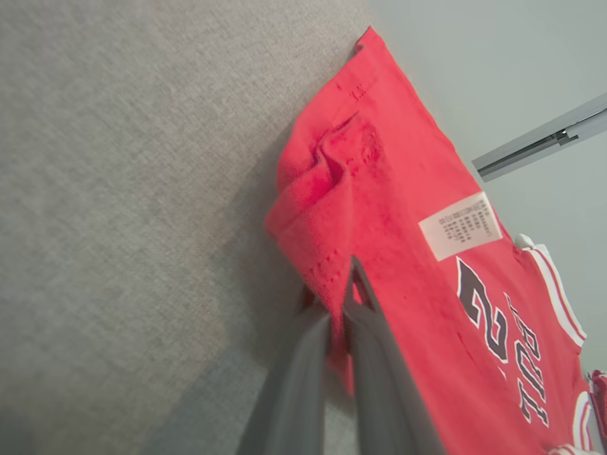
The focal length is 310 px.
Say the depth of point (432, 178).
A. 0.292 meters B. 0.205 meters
B.
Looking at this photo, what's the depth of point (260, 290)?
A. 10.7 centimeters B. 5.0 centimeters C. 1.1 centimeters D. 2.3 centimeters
A.
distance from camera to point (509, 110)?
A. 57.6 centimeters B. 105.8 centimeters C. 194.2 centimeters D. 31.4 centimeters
A.
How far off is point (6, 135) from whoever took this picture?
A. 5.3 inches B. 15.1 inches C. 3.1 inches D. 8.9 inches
C.
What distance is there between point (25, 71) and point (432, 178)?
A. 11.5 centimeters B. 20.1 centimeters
B.
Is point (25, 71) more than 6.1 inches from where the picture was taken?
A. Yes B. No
B.
